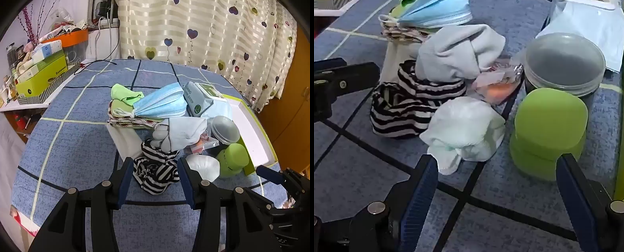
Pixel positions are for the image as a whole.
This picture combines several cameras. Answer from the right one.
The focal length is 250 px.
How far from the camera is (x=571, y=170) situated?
0.309 ft

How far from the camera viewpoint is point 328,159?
23.8 cm

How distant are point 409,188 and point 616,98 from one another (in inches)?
8.69

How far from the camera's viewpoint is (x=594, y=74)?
0.562 feet

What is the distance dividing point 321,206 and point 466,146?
0.541 feet

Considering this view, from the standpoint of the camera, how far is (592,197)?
79 mm

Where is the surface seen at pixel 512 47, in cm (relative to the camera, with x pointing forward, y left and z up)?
(28.5, -5.3, 9.5)

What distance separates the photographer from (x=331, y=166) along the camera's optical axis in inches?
9.16

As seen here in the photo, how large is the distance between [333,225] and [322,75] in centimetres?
8.8

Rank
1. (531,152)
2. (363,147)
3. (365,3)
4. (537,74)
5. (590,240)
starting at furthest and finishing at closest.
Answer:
(365,3)
(363,147)
(537,74)
(531,152)
(590,240)

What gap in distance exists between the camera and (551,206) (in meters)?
0.178

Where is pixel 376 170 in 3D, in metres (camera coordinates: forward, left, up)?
(0.224, 0.090, -0.045)

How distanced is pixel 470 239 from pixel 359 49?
12.78 inches

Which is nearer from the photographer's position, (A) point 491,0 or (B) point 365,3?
(A) point 491,0

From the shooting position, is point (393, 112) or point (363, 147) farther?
point (363, 147)

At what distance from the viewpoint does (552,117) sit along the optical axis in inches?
6.13

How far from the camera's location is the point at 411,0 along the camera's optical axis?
267 millimetres
